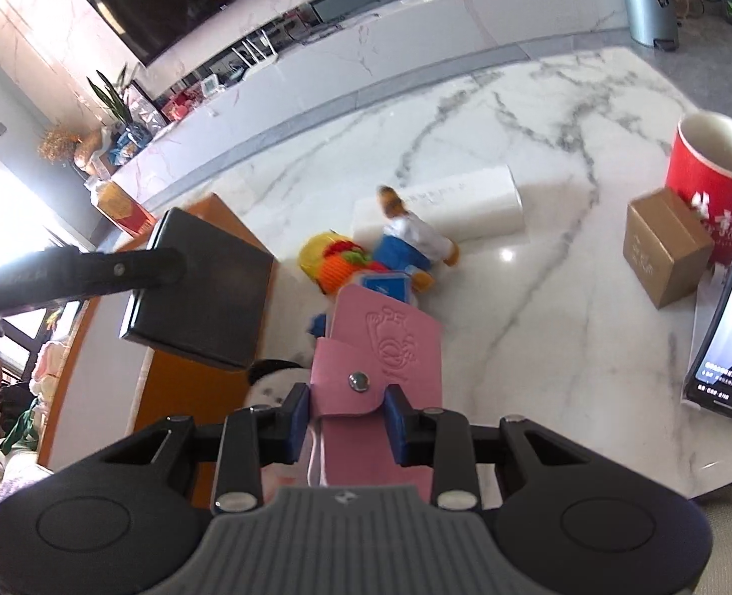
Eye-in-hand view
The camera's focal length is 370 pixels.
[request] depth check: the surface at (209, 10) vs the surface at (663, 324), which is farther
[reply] The surface at (209, 10).
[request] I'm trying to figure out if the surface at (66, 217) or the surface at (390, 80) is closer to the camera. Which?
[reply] The surface at (390, 80).
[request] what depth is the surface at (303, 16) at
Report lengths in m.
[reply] Approximately 1.5 m.
